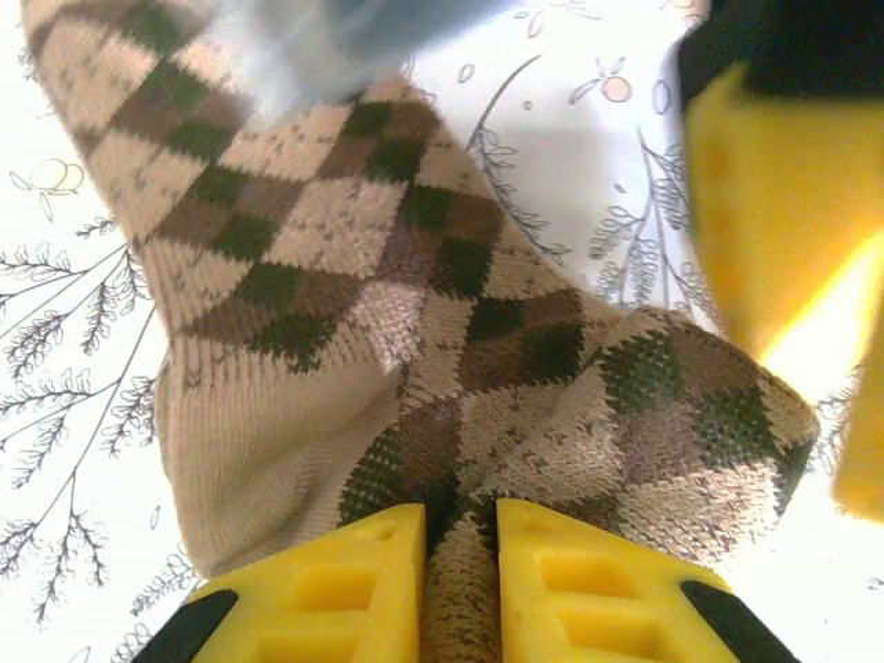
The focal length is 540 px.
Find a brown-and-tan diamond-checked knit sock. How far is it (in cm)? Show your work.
Position in the image: (379, 351)
Endpoints: (184, 533), (473, 169)
Size in the image = √((473 - 184)² + (533 - 169)²) = 465 px
True size ≈ 10.4 cm
Distance = focal length · true size / size in the image = 540 · 10.4 / 465 = 12.1 cm
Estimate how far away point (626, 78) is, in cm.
14.9
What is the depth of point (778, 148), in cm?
8.4
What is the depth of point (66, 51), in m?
0.142
